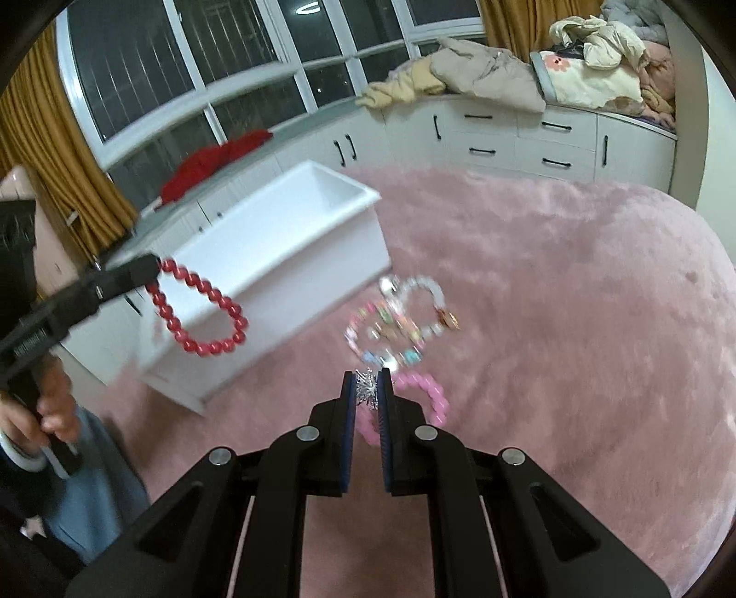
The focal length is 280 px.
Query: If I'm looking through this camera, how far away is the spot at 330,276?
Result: 28.2 centimetres
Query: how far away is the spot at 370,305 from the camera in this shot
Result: 29.7 centimetres
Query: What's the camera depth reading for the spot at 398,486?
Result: 6.7 centimetres
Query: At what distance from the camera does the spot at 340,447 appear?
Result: 7.7 centimetres
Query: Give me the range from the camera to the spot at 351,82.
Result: 173.6 centimetres
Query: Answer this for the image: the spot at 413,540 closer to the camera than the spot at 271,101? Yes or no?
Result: yes
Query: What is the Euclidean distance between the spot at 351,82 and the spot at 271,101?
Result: 77.2 centimetres
